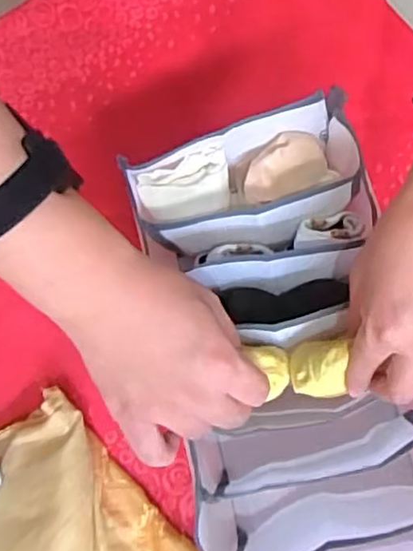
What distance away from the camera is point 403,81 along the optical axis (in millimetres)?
561

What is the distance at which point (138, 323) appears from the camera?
1.241 feet

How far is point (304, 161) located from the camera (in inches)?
19.56

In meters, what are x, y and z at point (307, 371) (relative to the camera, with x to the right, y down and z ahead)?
(0.075, 0.067, 0.447)

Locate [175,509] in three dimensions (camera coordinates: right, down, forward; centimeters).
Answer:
(-1.9, 19.3, 55.9)

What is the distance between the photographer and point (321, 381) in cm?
44.3

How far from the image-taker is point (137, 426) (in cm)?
41.0

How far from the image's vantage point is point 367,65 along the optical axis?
1.869 feet

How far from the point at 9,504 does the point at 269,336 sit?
0.811ft

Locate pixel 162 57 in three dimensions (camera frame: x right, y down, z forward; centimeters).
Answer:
(-4.0, -21.7, 61.8)

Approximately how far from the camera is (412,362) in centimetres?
37.2

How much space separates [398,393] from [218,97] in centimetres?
34.3

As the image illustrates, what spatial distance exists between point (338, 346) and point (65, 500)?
24.4 centimetres

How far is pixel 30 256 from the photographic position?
1.170 feet

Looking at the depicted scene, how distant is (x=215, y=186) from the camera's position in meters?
0.514
